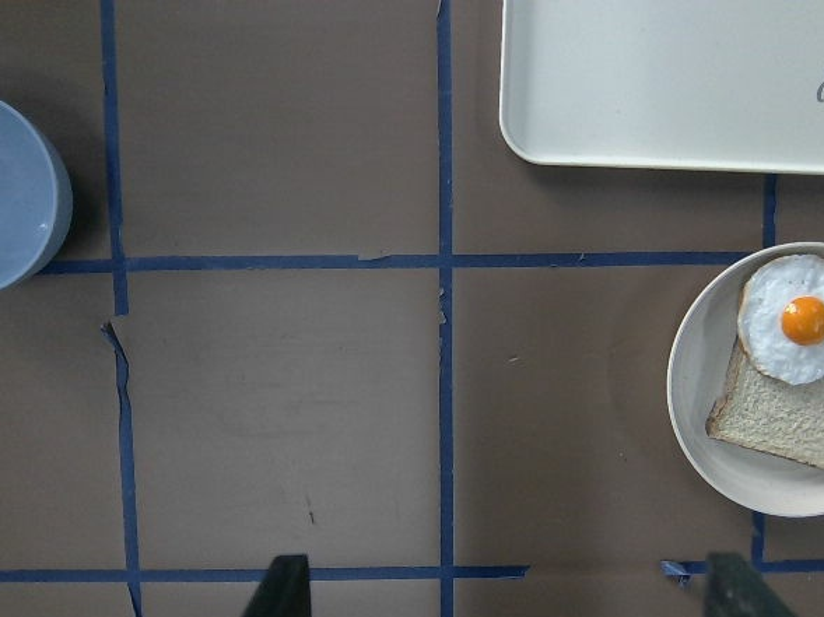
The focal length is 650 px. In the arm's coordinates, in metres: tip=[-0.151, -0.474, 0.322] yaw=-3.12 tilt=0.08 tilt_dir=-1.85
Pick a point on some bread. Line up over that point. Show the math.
Bread: pixel (809, 423)
Spot straight below the gripper: (462, 398)
Error right in the picture ≈ 0.252 m
Error up in the picture ≈ -0.021 m
Picture right, in the arm's axes = (cos(yaw), sin(yaw)) = (cos(-3.12), sin(-3.12)) = (-1.000, -0.022)
Picture up, in the arm's axes = (-sin(yaw), cos(yaw)) = (0.022, -1.000)
Move = error right × picture right + error up × picture up = 0.252 × (-1.000, -0.022) + (-0.021) × (0.022, -1.000) = (-0.252, 0.015) m
Goal = tip + move = (-0.151, -0.474) + (-0.252, 0.015) = (-0.403, -0.459) m
Length of the move = √((-0.252)² + 0.015²) = 0.252 m
Already lined up (within 0.02 m)? 0.252 ≥ 0.02, so no
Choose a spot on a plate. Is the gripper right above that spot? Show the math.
Plate: pixel (770, 483)
Spot straight below the gripper: (462, 398)
Error right in the picture ≈ 0.227 m
Error up in the picture ≈ -0.068 m
Picture right, in the arm's axes = (cos(yaw), sin(yaw)) = (cos(-3.12), sin(-3.12)) = (-1.000, -0.022)
Picture up, in the arm's axes = (-sin(yaw), cos(yaw)) = (0.022, -1.000)
Move = error right × picture right + error up × picture up = 0.227 × (-1.000, -0.022) + (-0.068) × (0.022, -1.000) = (-0.228, 0.063) m
Goal = tip + move = (-0.151, -0.474) + (-0.228, 0.063) = (-0.379, -0.411) m
Length of the move = √((-0.228)² + 0.063²) = 0.237 m
Lined up (within 0.02 m)? 0.237 ≥ 0.02, so no
